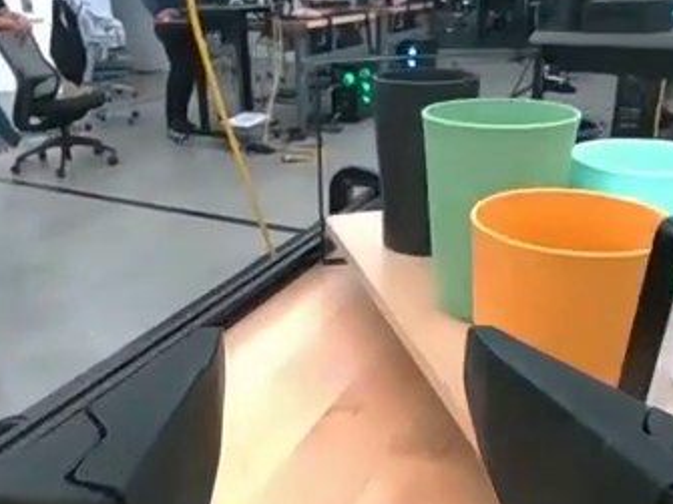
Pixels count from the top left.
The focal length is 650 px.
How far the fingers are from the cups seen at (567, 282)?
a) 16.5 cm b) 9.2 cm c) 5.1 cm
a
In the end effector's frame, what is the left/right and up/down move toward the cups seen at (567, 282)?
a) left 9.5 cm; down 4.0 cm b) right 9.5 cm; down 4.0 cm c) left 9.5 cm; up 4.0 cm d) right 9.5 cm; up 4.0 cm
b
